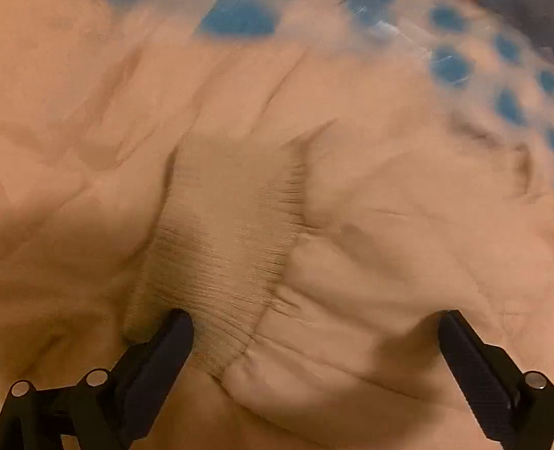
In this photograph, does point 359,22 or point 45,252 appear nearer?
point 45,252

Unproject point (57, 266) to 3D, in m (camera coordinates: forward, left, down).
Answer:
(0.112, 0.097, 0.017)

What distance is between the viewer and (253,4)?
0.208 metres

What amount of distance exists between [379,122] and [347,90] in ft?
0.102

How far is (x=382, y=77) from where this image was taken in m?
0.215

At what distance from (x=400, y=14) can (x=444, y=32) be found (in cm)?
6.3

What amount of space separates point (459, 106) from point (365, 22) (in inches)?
5.22

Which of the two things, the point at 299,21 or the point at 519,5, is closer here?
the point at 299,21

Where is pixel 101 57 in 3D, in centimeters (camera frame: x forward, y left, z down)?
(14.8, 10.9, -9.9)

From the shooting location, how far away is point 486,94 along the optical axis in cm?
29.4

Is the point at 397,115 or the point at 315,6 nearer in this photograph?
the point at 397,115

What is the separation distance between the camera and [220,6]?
192 millimetres

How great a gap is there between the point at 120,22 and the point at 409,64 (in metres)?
0.264

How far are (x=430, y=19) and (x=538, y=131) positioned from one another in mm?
214

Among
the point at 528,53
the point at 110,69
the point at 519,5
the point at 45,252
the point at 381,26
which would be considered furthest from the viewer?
the point at 519,5

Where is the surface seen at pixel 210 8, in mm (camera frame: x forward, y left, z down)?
(188, 53, -157)

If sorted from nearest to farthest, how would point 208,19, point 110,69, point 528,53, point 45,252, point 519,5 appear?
1. point 45,252
2. point 110,69
3. point 208,19
4. point 528,53
5. point 519,5

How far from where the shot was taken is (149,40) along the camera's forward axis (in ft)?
0.540

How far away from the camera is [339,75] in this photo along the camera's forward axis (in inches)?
7.69

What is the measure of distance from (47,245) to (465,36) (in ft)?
1.541

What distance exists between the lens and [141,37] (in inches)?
6.39

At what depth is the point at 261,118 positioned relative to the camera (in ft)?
0.528

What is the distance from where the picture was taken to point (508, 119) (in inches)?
11.69
